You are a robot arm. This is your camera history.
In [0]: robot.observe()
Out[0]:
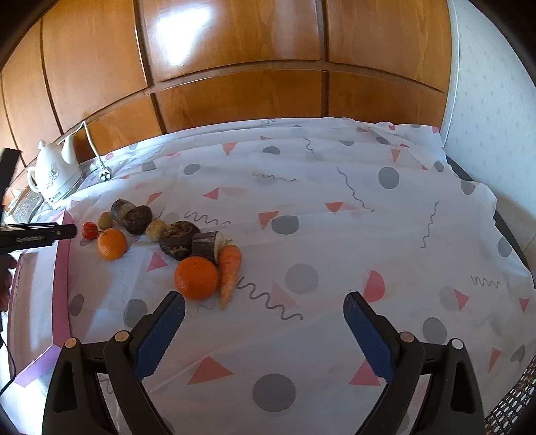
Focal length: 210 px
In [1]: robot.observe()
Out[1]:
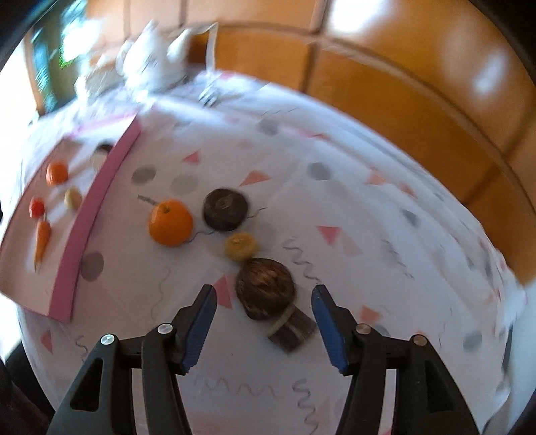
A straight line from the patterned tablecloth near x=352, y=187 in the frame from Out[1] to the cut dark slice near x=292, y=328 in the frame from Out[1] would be 19 cm long.
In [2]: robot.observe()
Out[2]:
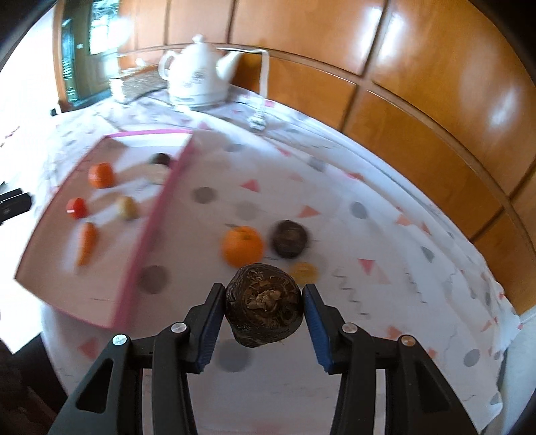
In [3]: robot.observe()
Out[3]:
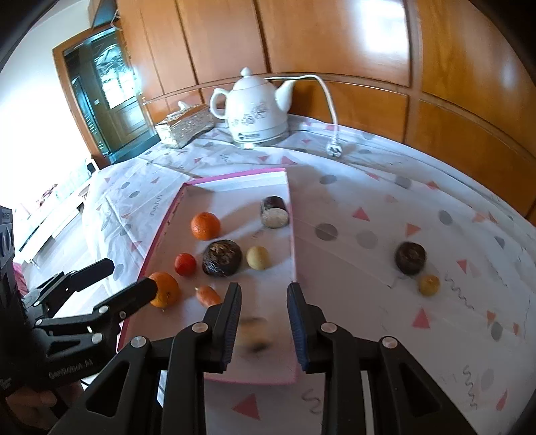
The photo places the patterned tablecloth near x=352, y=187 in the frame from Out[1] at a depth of 24 cm.
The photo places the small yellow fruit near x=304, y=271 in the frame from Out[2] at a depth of 19 cm.
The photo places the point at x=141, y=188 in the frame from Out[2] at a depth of 23 cm.
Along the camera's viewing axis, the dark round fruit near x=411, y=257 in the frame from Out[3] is 19 cm out.
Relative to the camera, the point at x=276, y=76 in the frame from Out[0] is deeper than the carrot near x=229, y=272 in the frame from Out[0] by 16 cm.
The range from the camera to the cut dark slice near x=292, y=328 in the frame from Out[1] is 13 cm.
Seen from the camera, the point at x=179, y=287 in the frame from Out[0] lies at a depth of 16 cm.
